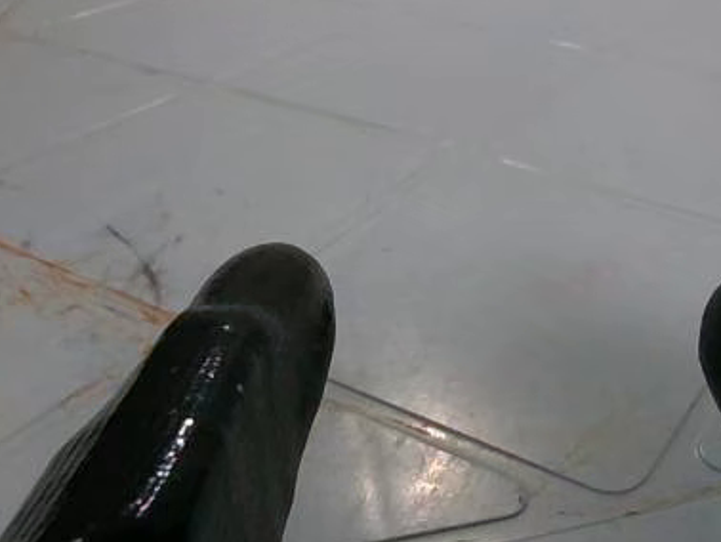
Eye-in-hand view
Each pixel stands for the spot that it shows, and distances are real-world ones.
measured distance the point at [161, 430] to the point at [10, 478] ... 0.11 meters.
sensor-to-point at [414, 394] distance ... 0.17 meters.
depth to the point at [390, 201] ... 0.24 meters.
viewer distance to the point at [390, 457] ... 0.16 meters.
